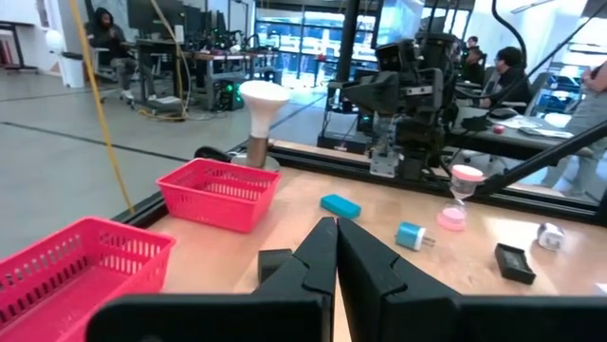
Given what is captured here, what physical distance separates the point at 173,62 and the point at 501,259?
426.9 centimetres

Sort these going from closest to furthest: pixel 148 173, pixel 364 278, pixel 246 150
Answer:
pixel 364 278
pixel 246 150
pixel 148 173

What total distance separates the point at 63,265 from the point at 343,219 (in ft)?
1.080

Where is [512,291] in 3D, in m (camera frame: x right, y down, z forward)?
(0.253, 0.143, 0.373)

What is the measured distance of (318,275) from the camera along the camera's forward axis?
0.066 meters

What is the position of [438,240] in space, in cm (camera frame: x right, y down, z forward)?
(20.0, 10.0, 46.1)

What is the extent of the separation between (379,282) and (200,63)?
4489 millimetres

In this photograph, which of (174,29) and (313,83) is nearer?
(174,29)

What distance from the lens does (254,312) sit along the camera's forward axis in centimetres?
3.6

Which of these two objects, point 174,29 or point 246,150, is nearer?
point 246,150

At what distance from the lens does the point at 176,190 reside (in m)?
0.411

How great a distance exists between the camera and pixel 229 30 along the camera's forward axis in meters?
4.072

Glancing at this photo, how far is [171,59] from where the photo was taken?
3.869 metres

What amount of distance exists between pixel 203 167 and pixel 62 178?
7.801 feet

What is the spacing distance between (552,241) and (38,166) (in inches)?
122.18

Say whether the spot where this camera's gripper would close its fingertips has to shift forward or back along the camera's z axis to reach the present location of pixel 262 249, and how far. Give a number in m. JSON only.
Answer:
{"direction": "forward", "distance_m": 0.290}

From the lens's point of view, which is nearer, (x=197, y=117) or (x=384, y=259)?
(x=384, y=259)

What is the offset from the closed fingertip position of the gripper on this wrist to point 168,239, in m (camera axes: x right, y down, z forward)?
(-0.147, 0.046, 0.195)

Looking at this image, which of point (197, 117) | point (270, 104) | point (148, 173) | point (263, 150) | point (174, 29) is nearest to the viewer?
point (270, 104)

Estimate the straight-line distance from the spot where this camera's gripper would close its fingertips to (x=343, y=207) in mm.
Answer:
389

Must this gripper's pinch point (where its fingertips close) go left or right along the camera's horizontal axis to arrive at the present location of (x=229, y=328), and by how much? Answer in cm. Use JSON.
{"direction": "left", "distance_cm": 1.9}

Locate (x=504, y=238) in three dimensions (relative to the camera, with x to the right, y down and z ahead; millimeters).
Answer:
(317, 103, 487)

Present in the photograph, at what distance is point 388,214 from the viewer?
0.521 m

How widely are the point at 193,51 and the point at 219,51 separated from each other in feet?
1.208

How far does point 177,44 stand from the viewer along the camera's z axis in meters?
3.503

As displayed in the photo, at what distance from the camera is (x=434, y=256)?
424mm

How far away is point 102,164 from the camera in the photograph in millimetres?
2522
